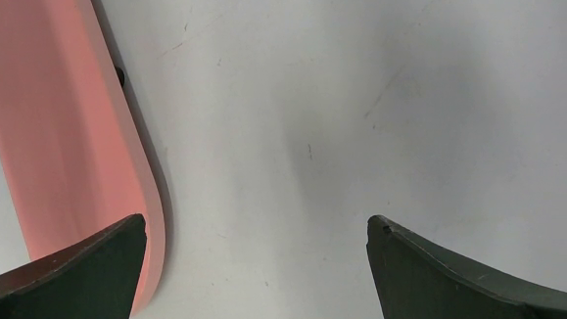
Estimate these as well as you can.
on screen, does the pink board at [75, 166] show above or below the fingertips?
The pink board at [75, 166] appears above the fingertips in the image.
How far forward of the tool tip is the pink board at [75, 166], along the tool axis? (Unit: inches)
4.8 in.
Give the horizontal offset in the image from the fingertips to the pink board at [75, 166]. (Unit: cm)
Should be 14.6 cm left.
